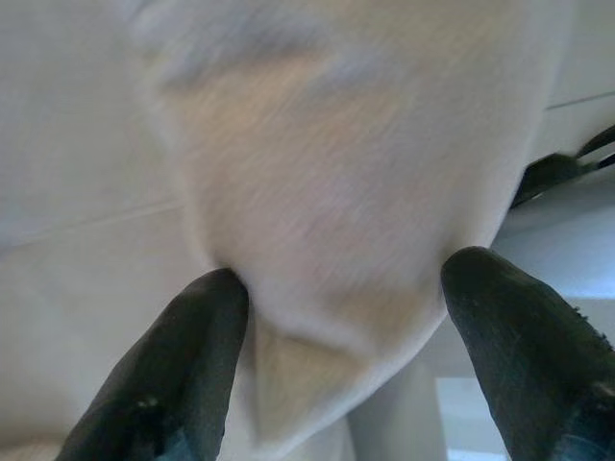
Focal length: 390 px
Pixel x=275, y=335 is how far from the camera, in inches?
3.8 inches
Distance, pixel x=500, y=426 to pixel x=396, y=149, in inches?
2.4 inches
I'd like to know the distance between pixel x=373, y=256 and pixel x=138, y=253. In inches, please.
8.5 inches
